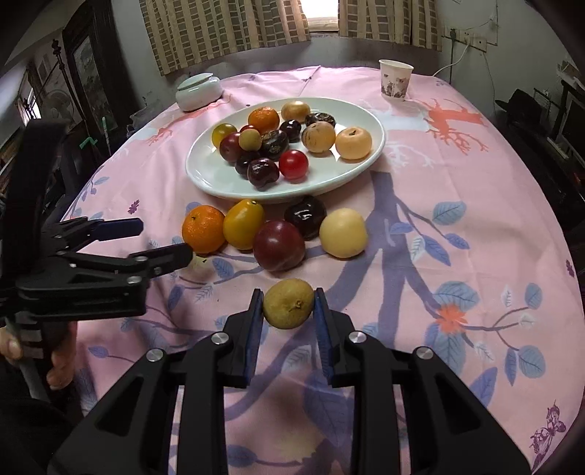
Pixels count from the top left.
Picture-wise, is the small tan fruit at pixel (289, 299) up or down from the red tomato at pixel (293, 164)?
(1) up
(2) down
(2) down

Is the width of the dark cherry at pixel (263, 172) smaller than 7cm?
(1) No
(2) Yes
(2) Yes

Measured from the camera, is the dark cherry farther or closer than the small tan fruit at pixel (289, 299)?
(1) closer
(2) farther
(2) farther

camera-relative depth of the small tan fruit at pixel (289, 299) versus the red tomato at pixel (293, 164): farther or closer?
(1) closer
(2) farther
(1) closer

